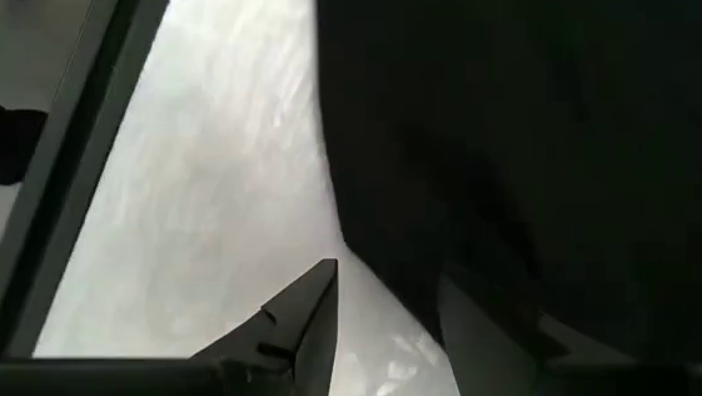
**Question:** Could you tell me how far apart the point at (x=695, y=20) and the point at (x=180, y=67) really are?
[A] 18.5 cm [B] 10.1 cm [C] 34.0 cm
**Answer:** A

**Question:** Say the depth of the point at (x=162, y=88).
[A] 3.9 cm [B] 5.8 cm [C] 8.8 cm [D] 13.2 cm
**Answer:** D

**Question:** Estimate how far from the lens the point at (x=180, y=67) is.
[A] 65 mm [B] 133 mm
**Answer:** B

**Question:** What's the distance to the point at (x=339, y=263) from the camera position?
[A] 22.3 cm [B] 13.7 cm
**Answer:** B

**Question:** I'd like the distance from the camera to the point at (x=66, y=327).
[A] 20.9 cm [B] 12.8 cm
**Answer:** B

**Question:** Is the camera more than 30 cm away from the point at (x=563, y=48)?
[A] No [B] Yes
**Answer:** A

